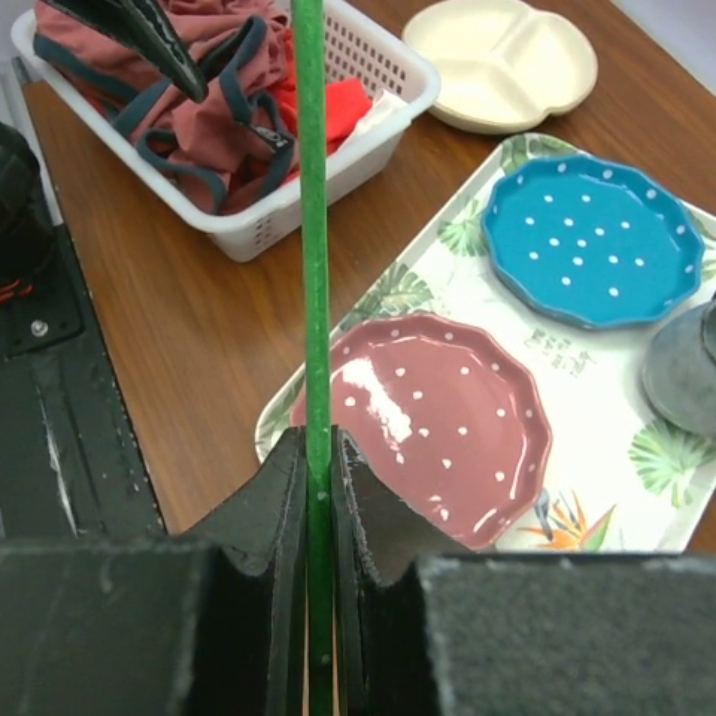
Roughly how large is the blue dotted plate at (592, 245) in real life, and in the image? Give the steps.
True size: about 19.2 cm
Edges: (484, 213), (699, 272)
Apparent size = sqrt((699 - 484)^2 + (272 - 213)^2) = 223 px
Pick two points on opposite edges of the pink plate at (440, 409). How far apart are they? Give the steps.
True size: about 19.1 cm
Edges: (356, 327), (532, 503)
Apparent size = sqrt((532 - 356)^2 + (503 - 327)^2) = 249 px
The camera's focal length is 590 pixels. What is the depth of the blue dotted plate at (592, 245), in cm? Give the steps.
Distance = focal length * true size / apparent size = 590 * 19.2 / 223 = 50.8 cm
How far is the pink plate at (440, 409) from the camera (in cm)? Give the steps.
Distance = focal length * true size / apparent size = 590 * 19.1 / 249 = 45.3 cm
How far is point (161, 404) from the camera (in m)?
0.486
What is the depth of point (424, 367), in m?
0.481
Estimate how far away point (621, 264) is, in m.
0.525
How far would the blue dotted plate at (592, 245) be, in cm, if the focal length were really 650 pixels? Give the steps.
Distance = focal length * true size / apparent size = 650 * 19.2 / 223 = 56.0 cm
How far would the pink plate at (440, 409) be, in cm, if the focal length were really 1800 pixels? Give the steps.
Distance = focal length * true size / apparent size = 1800 * 19.1 / 249 = 138.1 cm
